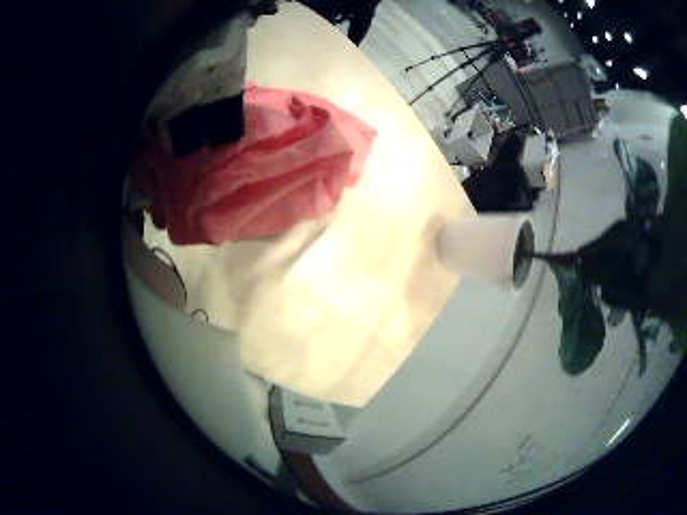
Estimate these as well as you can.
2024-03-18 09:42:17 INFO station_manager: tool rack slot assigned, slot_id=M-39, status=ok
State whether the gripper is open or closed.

Can't tell; no gripper is clearly visible.

What is the depth separation between the spot at pixel x=481, y=226 and the spot at pixel x=505, y=350, the farther of the two? Answer in a sentence.

The spot at pixel x=505, y=350 is farther by 19.5 cm.

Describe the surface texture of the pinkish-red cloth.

It is wrinkled, with soft folds running across it.

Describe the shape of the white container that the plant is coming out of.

It is roughly cylindrical, with a round open end.

Tell me whether the pot at x=490, y=247 is closer to the camera than the spot at pixel x=484, y=116. (yes/no)

yes

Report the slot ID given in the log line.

M-39

